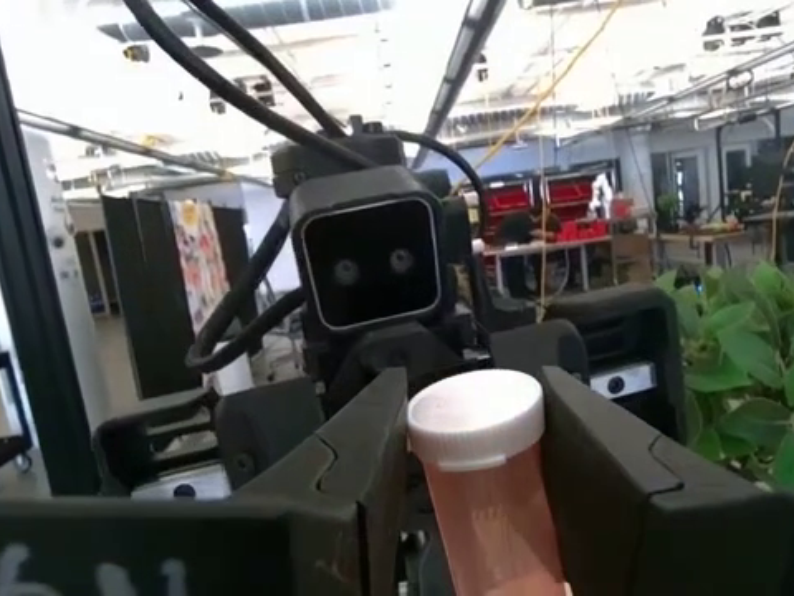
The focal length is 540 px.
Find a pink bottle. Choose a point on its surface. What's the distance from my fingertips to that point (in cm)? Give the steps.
Where the fingertips would meet: pixel (468, 390), depth ≈ 10.9 cm
Pink bottle: pixel (477, 414), depth ≈ 9.4 cm
Forward = object depth − fingertip depth = 9.4 − 10.9 = -1.5 cm
Right of the fingertips ≈ 0.0 cm
Down from the fingertips ≈ 0.2 cm
Distance = √(forward² + right² + down²) = √((-1.5)² + 0.0² + 0.2²) = 1.5 cm
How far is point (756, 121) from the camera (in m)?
4.264
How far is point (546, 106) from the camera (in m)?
4.440
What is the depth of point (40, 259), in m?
0.432
